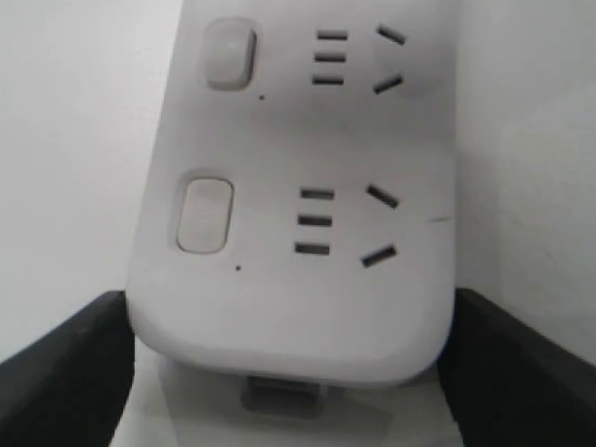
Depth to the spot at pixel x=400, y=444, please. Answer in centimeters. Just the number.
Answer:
12.8
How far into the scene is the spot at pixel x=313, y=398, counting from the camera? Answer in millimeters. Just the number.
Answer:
130
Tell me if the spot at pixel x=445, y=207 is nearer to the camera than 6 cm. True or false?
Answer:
False.
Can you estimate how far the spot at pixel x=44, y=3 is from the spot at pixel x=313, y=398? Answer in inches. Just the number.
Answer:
6.2
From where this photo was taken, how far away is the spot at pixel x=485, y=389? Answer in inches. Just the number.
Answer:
4.1
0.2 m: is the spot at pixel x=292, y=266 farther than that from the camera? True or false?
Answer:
False.
